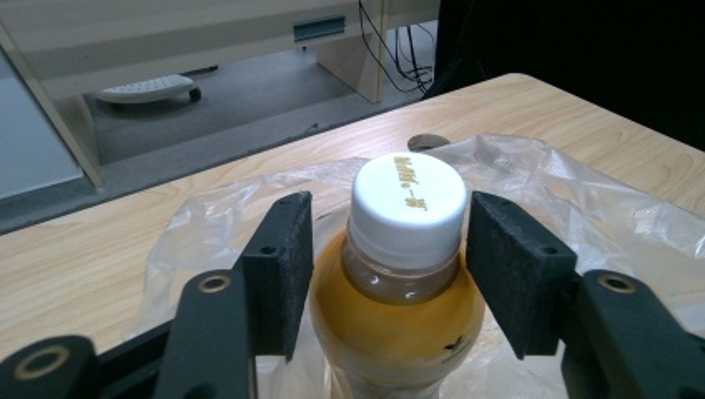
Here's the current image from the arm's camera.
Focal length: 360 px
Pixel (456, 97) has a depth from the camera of 19.0 inches.
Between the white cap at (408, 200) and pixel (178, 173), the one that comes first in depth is the white cap at (408, 200).
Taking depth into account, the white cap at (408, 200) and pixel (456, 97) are 17.6 inches apart.
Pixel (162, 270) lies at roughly 6.3 inches from the camera.
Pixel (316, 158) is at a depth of 14.9 inches.
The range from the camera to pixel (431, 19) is 61.8 inches.
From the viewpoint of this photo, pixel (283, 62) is 79.5 inches away.
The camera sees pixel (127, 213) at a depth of 12.5 inches.
